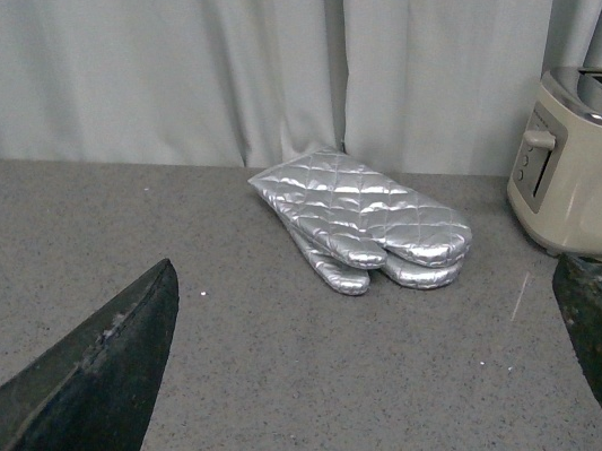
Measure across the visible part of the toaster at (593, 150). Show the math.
True size ~ 22.4 cm
Opposite edges: (593, 70), (593, 256)
Size in pixels = 256 - 70 = 186 px
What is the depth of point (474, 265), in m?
0.526
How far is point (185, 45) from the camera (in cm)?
59.6
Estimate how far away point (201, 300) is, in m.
0.467
